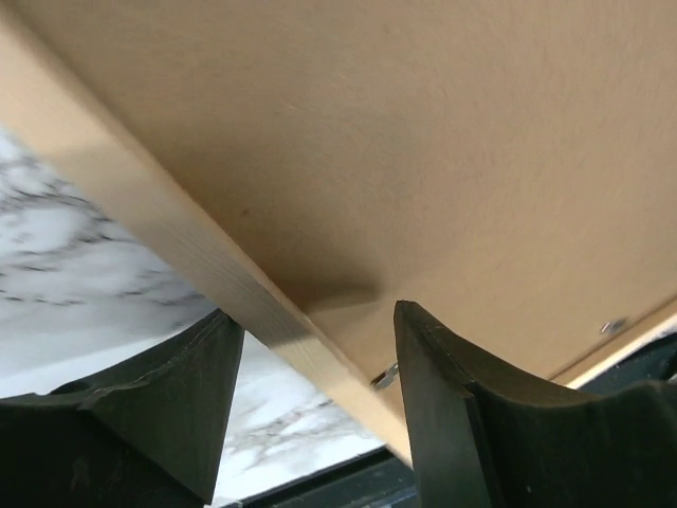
Query: Can you tell me whether point (x=479, y=114) or point (x=553, y=370) is closer to the camera?
Result: Point (x=479, y=114)
Query: How far from the camera would you say point (x=209, y=47) is (cm)? Roughly is fine.
Result: 10 centimeters
Query: Tell me how far into the scene point (x=533, y=230) sits, measured from the camera. Answer in cm. Roughly is fine.
Result: 17 centimeters
Query: Tell me the distance from the viewpoint to point (x=565, y=50). Answer in cm. Roughly is fine.
Result: 13 centimeters
Query: Work out how far point (x=366, y=151) is from the camera's viewpoint. Answer in cm. Roughly is fine.
Result: 13 centimeters
Query: From the camera's point of view, is point (x=19, y=166) more than 20 centimeters away? (yes/no)
Result: No
